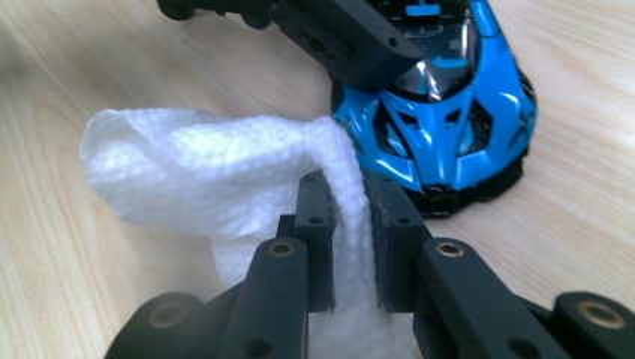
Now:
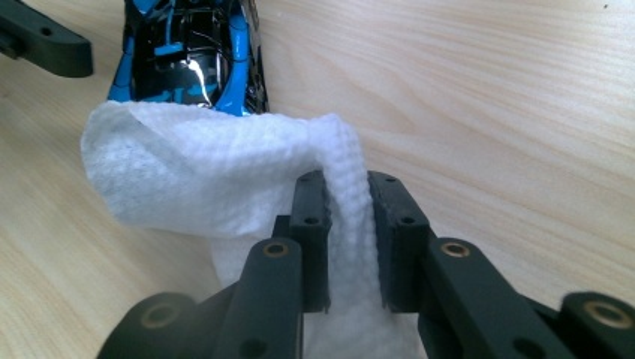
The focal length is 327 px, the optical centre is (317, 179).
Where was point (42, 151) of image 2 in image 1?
[229, 104]
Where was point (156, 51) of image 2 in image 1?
[408, 10]
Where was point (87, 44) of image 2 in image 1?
moved
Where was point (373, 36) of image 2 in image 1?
[613, 27]
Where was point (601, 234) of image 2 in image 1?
out of view
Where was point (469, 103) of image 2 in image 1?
out of view
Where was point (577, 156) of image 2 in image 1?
out of view
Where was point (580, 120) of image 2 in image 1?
out of view
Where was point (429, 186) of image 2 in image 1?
out of view
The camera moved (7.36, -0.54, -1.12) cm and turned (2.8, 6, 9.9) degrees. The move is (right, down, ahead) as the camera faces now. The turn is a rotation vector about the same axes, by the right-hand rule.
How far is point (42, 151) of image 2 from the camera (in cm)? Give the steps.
In image 1: (229, 104)
Lens distortion: small
With the camera's turn undone = (229, 104) rotated by (-2.8, -6, -9.9) degrees = (181, 138)
Disparity in x = 181 - 42 = 139 px
Pixels from centre = 181 - 317 = -136 px
Depth = (focal length * move right - pixels from centre * move ahead) / disparity = (327 * 7.36 - (-136) * (-1.12)) / 139 = (2406.72 - 152.32) / 139 = 2254.4 / 139 = 16.2 cm
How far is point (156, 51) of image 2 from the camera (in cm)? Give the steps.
In image 1: (408, 10)
Lens distortion: small
With the camera's turn undone = (408, 10) rotated by (-2.8, -6, -9.9) degrees = (343, 23)
Disparity in x = 343 - 156 = 187 px
Pixels from centre = 343 - 317 = 26 px
Depth = (focal length * move right - pixels from centre * move ahead) / disparity = (327 * 7.36 - 26 * (-1.12)) / 187 = (2406.72 - (-29.12)) / 187 = 2435.84 / 187 = 13.0 cm
